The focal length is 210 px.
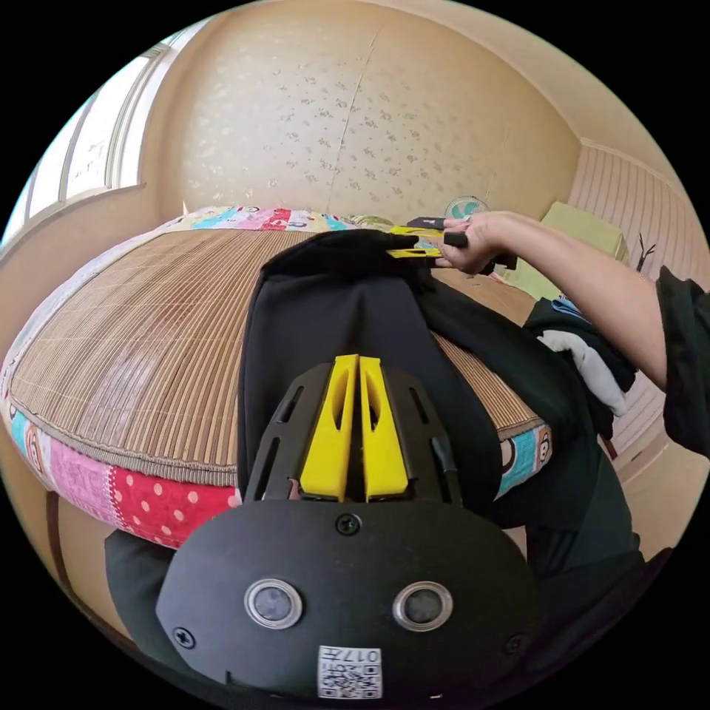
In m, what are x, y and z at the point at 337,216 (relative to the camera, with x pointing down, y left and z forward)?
(-1.042, 0.149, 1.264)

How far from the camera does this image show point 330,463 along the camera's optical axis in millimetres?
68

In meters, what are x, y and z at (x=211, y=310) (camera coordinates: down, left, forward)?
(-0.070, 0.197, 0.234)

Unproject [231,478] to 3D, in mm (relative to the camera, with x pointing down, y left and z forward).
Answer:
(75, 83, 110)

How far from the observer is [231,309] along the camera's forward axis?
9.75 inches

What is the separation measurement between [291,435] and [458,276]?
0.896 m

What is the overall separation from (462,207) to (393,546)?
1.717 m

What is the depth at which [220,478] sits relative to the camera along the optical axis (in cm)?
10.7

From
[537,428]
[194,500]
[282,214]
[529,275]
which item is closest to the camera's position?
[194,500]

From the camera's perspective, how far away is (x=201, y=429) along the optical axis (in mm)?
126

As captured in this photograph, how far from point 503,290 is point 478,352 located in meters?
0.852

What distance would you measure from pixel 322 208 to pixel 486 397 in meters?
1.557

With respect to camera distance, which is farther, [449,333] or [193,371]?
[449,333]

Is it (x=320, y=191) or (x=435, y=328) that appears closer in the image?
(x=435, y=328)

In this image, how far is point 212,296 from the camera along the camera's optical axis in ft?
0.861

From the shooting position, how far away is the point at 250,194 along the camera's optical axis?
1055 millimetres

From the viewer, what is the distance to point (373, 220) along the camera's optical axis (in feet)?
3.806

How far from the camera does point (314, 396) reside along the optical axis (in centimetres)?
9.3

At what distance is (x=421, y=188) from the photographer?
1.165 metres

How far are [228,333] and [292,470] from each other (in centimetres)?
20.6

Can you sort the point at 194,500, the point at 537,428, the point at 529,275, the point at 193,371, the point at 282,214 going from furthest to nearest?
the point at 529,275 > the point at 282,214 > the point at 537,428 > the point at 193,371 > the point at 194,500

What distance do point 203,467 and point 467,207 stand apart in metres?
1.744

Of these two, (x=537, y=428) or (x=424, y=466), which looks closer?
(x=424, y=466)
